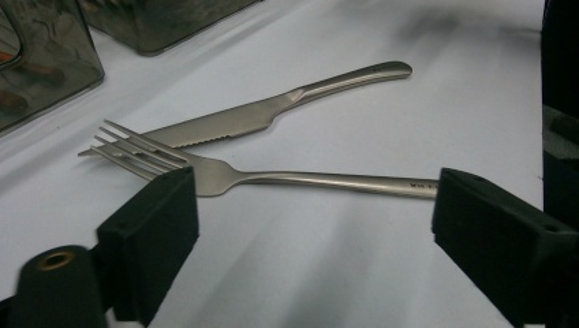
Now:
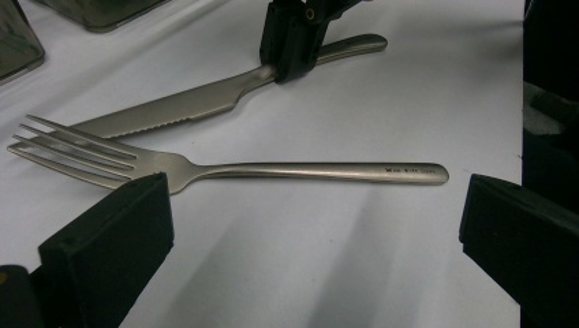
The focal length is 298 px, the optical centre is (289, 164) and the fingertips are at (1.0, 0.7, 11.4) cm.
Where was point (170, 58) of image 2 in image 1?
[211, 79]
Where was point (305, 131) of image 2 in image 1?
[333, 147]
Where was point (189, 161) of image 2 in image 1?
[231, 168]
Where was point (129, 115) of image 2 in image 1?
[176, 130]
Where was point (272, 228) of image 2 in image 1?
[303, 232]
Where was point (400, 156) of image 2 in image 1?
[423, 173]
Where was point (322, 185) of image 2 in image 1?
[350, 195]
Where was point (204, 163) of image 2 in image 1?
[244, 169]
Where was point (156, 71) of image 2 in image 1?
[199, 91]
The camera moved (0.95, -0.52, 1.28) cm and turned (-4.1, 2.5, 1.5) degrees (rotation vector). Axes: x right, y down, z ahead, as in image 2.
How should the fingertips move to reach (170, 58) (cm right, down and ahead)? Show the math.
Match in image 1: (211, 79)
Lens distortion: small
Corrected for the turn = (211, 79) rotated by (4.1, -2.5, -1.5) degrees = (192, 56)
Parallax in x = 192 - 170 = 22 px
Pixels from centre = 192 - 289 = -97 px
Depth = (focal length * move right - pixels from centre * move ahead) / parallax = (298 * 0.95 - (-97) * 1.28) / 22 = (283.1 - (-124.16)) / 22 = 407.26 / 22 = 18.5 cm
Right of the camera = (x - centre x) * depth / focal length = (170 - 289) * 18.5 / 298 = -7.4 cm
Down from the camera = (y - centre y) * depth / focal length = (58 - 164) * 18.5 / 298 = -6.6 cm
Offset = (right, down, depth) - fingertips = (-7.4, -6.6, 18.5) - (1.0, 0.7, 11.4) = (-8.4, -7.3, 7.1) cm
Between the fingers? no
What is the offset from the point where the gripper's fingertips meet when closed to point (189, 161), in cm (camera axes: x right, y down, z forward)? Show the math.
Match in image 1: (231, 168)
Lens distortion: small
Corrected for the turn = (231, 168) rotated by (4.1, -2.5, -1.5) degrees = (217, 148)
Parallax in x = 217 - 189 = 28 px
Pixels from centre = 217 - 289 = -72 px
Depth = (focal length * move right - pixels from centre * move ahead) / parallax = (298 * 0.95 - (-72) * 1.28) / 28 = (283.1 - (-92.16)) / 28 = 375.26 / 28 = 13.4 cm
Right of the camera = (x - centre x) * depth / focal length = (189 - 289) * 13.4 / 298 = -4.5 cm
Down from the camera = (y - centre y) * depth / focal length = (161 - 164) * 13.4 / 298 = -0.1 cm
Offset = (right, down, depth) - fingertips = (-4.5, -0.1, 13.4) - (1.0, 0.7, 11.4) = (-5.5, -0.8, 2.0) cm
Between the fingers? no
